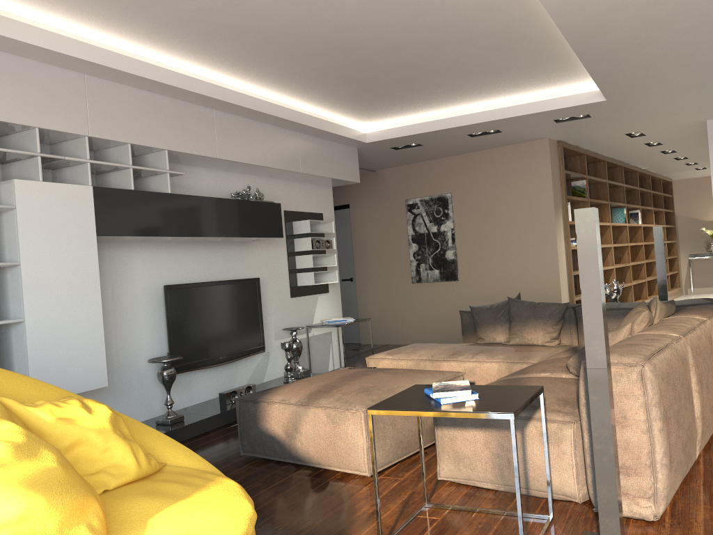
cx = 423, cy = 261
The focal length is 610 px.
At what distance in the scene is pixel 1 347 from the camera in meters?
3.56

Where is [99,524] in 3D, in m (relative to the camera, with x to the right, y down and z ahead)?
(-0.84, 0.68, 1.58)

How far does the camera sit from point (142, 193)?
426 cm

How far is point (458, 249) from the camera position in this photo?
8094 mm

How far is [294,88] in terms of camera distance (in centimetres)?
522

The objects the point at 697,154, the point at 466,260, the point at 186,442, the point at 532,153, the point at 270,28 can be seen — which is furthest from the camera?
the point at 697,154

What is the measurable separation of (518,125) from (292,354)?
10.9 feet

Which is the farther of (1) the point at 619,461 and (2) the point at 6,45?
(2) the point at 6,45

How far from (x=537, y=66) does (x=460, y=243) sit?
329 centimetres

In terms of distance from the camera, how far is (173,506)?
1881mm

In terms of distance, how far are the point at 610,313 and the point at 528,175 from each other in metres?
3.21

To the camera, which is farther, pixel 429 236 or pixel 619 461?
pixel 429 236

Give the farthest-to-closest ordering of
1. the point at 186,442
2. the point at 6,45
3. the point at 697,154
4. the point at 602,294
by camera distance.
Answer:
the point at 697,154
the point at 186,442
the point at 6,45
the point at 602,294

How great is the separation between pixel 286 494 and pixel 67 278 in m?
1.91

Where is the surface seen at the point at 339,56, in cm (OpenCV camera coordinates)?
(-62, -151, 453)

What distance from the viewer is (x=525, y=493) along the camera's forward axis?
2.84 metres

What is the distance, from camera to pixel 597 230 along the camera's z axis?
2229mm

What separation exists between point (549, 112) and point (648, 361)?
4004 millimetres

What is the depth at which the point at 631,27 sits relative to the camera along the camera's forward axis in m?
3.87

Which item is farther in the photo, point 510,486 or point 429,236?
point 429,236

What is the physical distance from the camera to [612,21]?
374cm

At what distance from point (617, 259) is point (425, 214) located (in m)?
3.60

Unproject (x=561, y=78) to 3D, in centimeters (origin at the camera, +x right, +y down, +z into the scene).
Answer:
(125, -166, 554)
